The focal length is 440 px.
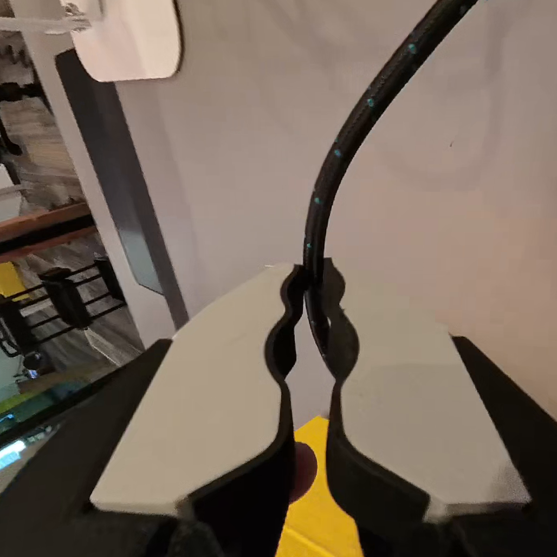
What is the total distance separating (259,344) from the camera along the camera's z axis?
0.09 meters

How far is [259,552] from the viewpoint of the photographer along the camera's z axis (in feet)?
0.40

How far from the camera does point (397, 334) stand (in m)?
0.09

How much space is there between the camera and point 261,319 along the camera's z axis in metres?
0.10

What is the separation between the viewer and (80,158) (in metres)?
0.53

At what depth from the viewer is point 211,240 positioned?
1.271 ft

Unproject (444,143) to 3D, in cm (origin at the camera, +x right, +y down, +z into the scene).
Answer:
(7.6, -6.0, 19.3)

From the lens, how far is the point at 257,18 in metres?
0.25

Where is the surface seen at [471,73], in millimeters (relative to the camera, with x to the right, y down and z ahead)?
(79, -82, 174)

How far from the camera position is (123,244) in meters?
0.55

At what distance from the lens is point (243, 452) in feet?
0.23

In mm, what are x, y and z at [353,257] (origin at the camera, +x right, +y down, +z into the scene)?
(48, -13, 264)
